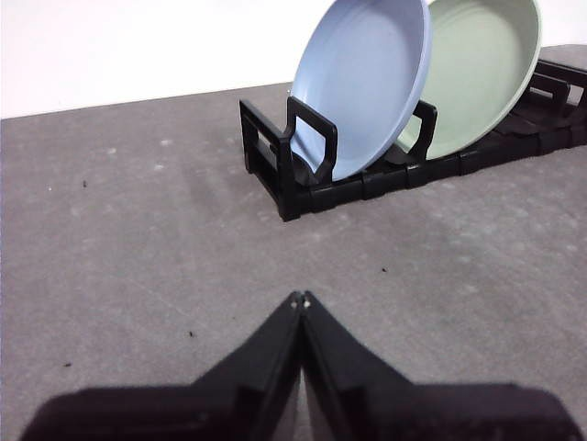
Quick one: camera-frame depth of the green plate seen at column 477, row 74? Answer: 0.424m
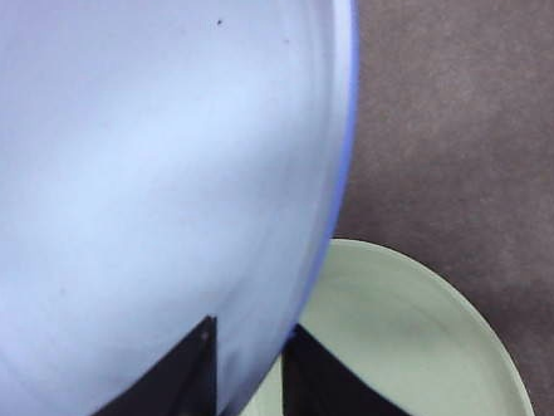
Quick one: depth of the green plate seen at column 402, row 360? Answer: 0.313m
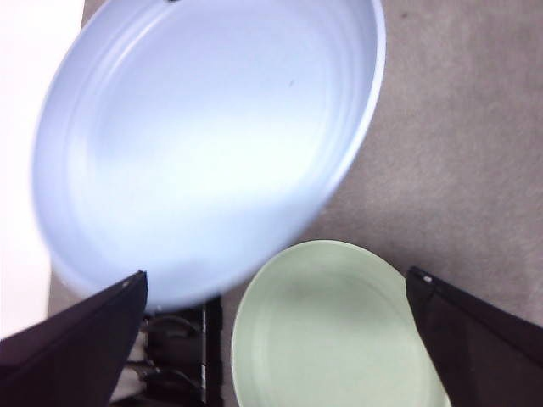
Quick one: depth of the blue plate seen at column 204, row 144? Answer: 0.224m
